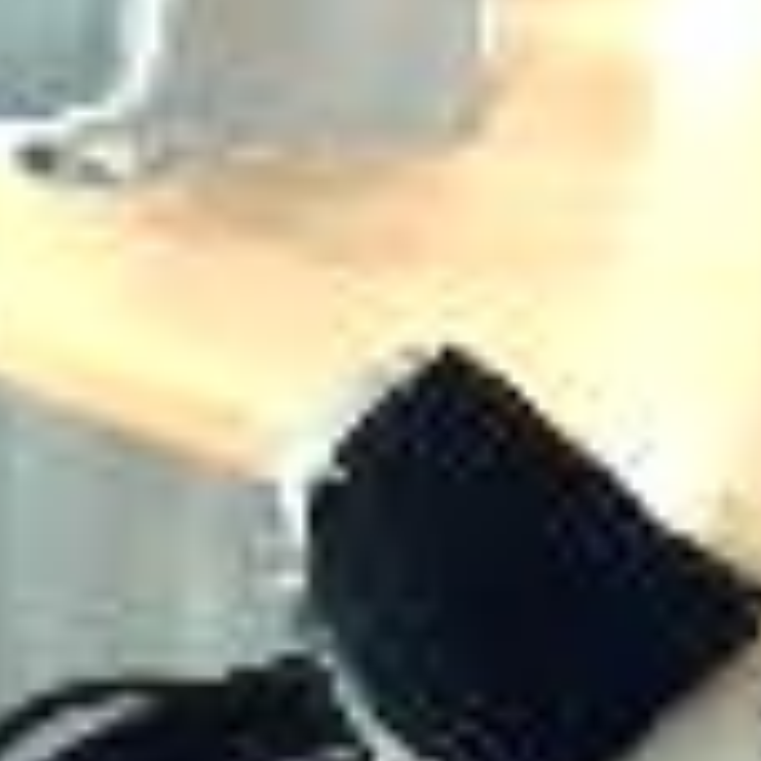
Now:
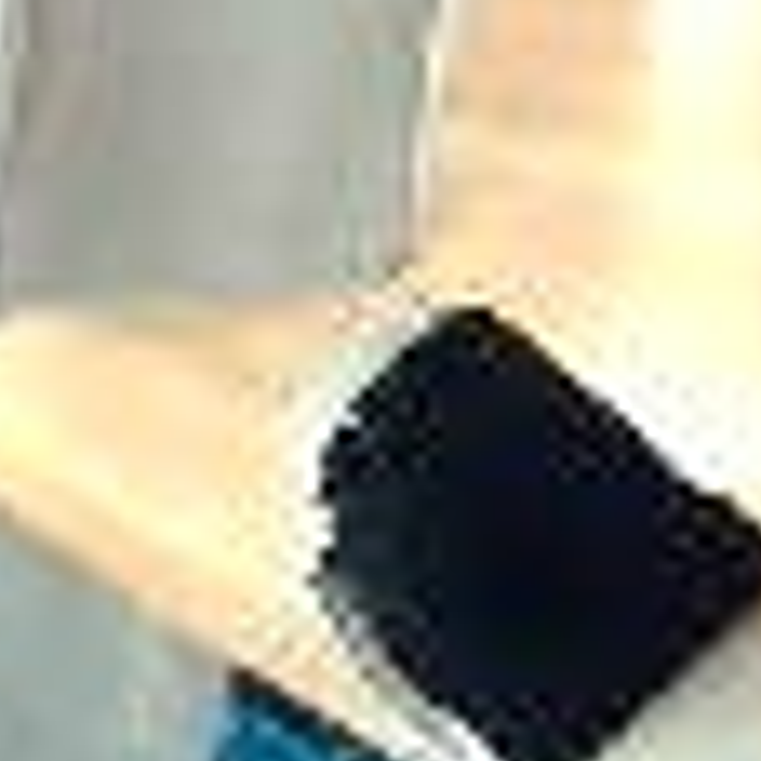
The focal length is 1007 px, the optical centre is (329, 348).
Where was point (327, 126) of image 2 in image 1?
out of view
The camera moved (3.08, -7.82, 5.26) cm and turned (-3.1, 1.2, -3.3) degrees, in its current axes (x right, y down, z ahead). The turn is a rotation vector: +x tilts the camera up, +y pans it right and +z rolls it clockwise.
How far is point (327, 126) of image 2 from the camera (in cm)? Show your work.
In image 1: out of view, so can't triangulate
Depth ≈ 28.2 cm
